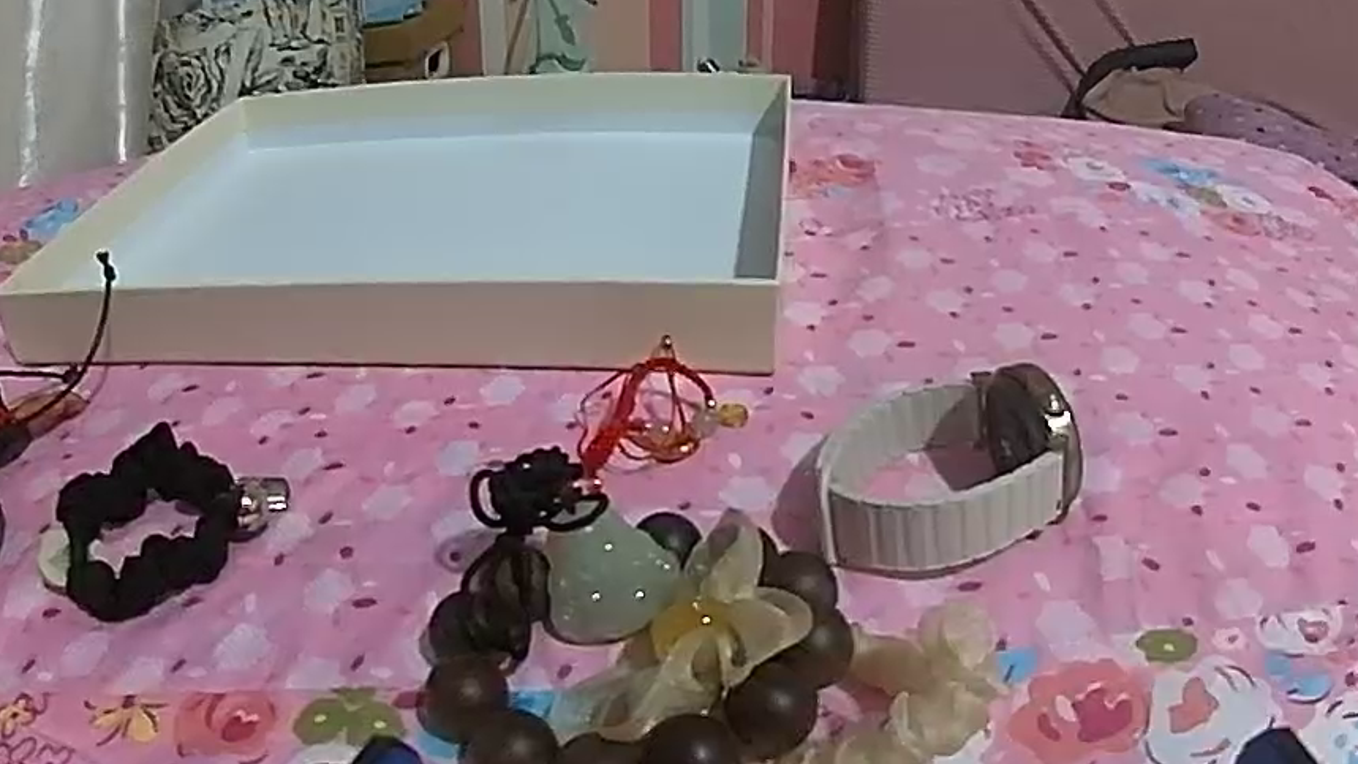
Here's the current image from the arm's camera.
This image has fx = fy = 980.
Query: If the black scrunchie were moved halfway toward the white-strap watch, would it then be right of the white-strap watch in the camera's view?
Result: no
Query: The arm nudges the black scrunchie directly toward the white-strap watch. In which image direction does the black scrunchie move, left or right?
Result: right
